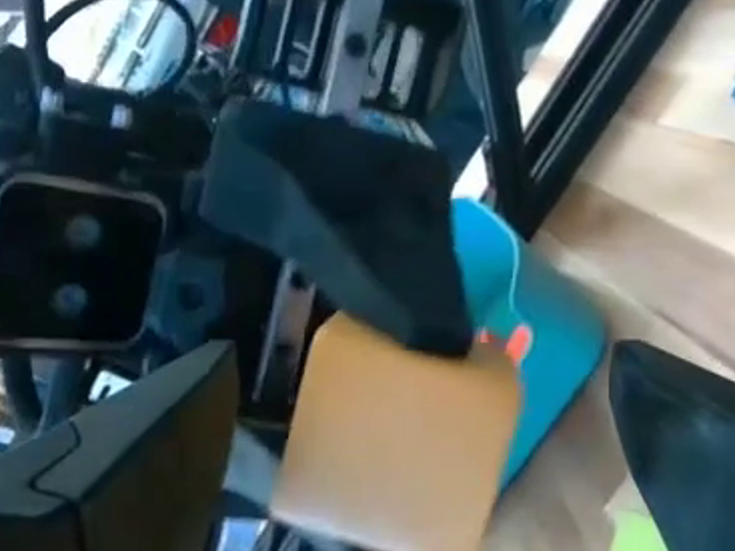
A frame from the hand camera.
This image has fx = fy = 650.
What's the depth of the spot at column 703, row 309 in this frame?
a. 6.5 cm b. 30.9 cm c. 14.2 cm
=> b
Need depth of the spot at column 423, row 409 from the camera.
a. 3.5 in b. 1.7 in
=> a
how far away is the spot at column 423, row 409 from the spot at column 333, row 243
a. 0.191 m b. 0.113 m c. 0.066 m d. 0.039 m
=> d
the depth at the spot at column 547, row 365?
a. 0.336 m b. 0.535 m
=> a
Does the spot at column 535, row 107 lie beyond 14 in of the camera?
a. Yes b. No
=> a
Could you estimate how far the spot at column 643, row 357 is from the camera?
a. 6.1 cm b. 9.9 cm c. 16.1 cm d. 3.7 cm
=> b
